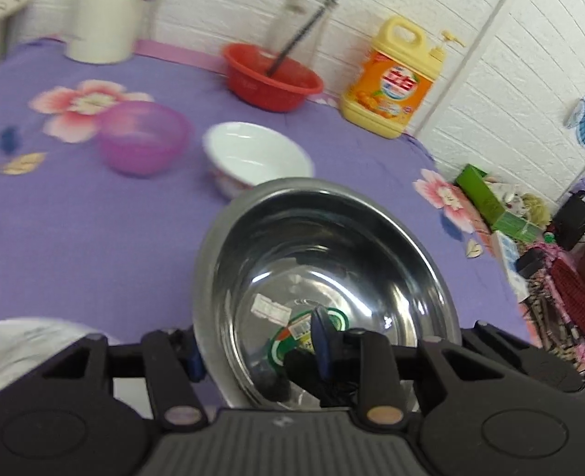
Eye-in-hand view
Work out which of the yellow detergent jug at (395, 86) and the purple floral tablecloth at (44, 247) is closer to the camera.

purple floral tablecloth

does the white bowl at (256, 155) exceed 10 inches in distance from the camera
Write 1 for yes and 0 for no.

1

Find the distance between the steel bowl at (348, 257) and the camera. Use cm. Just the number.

19

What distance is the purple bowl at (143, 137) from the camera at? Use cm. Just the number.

36

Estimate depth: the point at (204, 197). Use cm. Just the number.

34

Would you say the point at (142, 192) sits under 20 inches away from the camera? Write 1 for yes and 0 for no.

1

